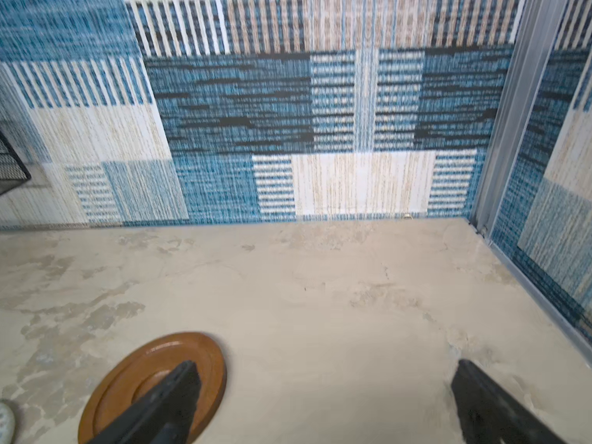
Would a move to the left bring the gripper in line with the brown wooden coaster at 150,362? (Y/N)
Y
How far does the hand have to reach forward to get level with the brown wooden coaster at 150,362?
The brown wooden coaster at 150,362 is 107 mm ahead.
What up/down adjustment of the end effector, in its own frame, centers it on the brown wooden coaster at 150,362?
It's 130 mm down.
